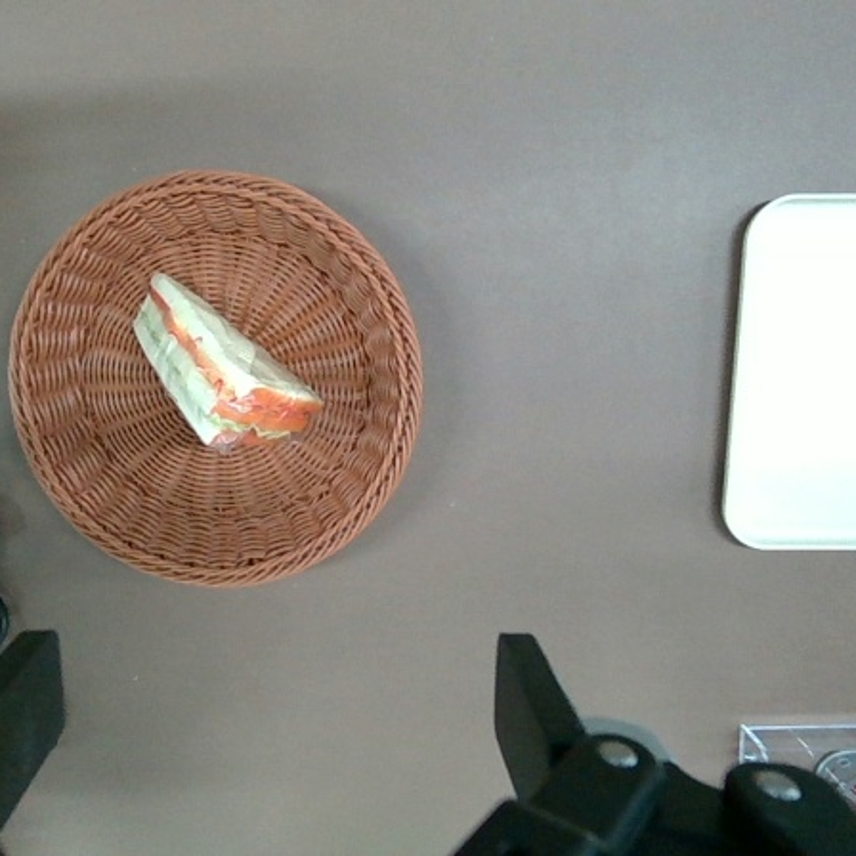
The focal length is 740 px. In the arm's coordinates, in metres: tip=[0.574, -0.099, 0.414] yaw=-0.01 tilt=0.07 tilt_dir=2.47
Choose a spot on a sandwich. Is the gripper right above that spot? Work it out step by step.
Sandwich: pixel (222, 365)
Where the gripper would land: (347, 410)
Gap right in the image ~ -0.072 m
Gap up in the image ~ 0.041 m
Image right, in the arm's axes = (cos(yaw), sin(yaw)) = (cos(-0.01), sin(-0.01)) = (1.000, -0.010)
Image up, in the arm's axes = (-sin(yaw), cos(yaw)) = (0.010, 1.000)
Move = gap right * image right + gap up * image up = -0.072 * (1.000, -0.010) + 0.041 * (0.010, 1.000) = (-0.072, 0.042) m
New position = tip + move = (0.574, -0.099) + (-0.072, 0.042) = (0.502, -0.057) m
Distance to move = sqrt((-0.072)**2 + 0.042**2) = 0.083 m
Lined up (within 0.02 m)? 0.083 >= 0.02, so no
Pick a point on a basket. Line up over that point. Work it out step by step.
Basket: pixel (85, 285)
Where the gripper would land: (347, 410)
Gap right in the image ~ -0.189 m
Gap up in the image ~ 0.094 m
Image right, in the arm's axes = (cos(yaw), sin(yaw)) = (cos(-0.01), sin(-0.01)) = (1.000, -0.010)
Image up, in the arm's axes = (-sin(yaw), cos(yaw)) = (0.010, 1.000)
Move = gap right * image right + gap up * image up = -0.189 * (1.000, -0.010) + 0.094 * (0.010, 1.000) = (-0.188, 0.096) m
New position = tip + move = (0.574, -0.099) + (-0.188, 0.096) = (0.386, -0.003) m
Distance to move = sqrt((-0.188)**2 + 0.096**2) = 0.211 m
Lined up before moving (within 0.02 m)? 0.211 >= 0.02, so no
